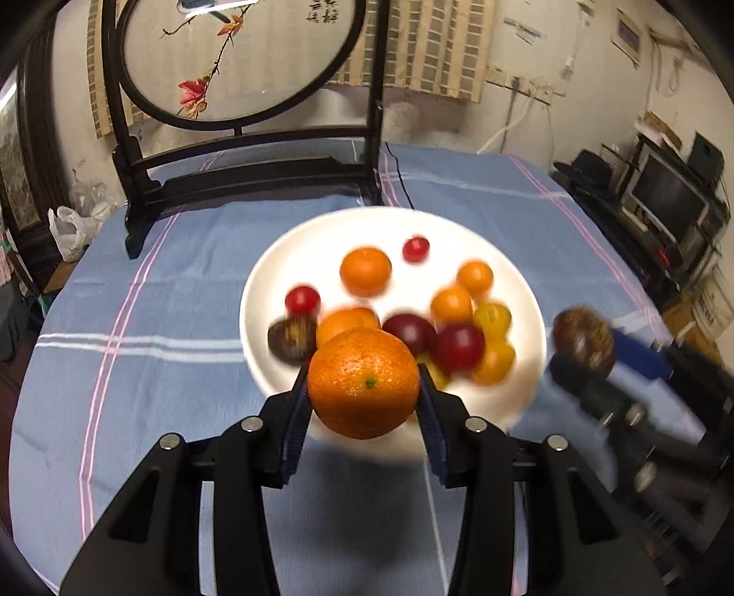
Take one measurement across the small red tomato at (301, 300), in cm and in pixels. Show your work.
Real size ≈ 2.8 cm
Edges: (285, 300), (320, 300)
Size in pixels = 320 − 285 = 35 px
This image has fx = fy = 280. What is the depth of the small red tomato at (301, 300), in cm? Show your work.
Distance from the camera = focal length × real size / size in pixels = 280 × 2.8 / 35 = 22.4 cm
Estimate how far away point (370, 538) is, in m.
0.133
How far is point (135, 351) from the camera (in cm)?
19.9
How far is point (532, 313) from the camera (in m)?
0.222
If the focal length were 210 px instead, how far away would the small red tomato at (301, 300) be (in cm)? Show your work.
Distance from the camera = focal length × real size / size in pixels = 210 × 2.8 / 35 = 16.8 cm
